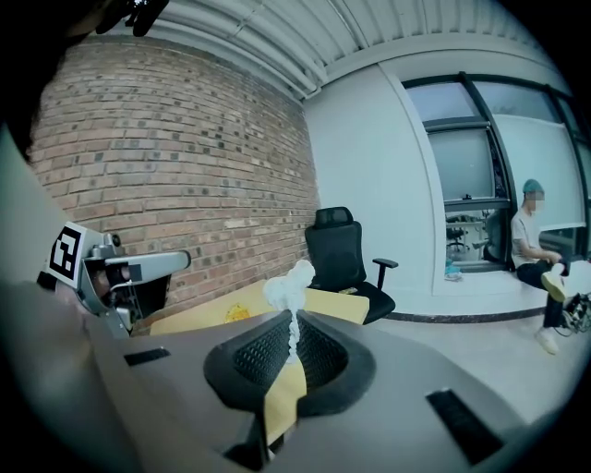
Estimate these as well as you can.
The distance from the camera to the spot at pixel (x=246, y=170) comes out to 78 centimetres.
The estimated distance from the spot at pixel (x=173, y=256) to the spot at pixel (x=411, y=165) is 149 centimetres.
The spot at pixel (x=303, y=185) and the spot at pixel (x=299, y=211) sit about 28 centimetres from each other.
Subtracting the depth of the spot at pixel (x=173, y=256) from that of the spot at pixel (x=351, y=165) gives 106 centimetres.
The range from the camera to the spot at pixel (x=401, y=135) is 86 centimetres.
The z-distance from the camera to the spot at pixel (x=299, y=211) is 118 centimetres.
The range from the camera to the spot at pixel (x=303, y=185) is 125 centimetres.
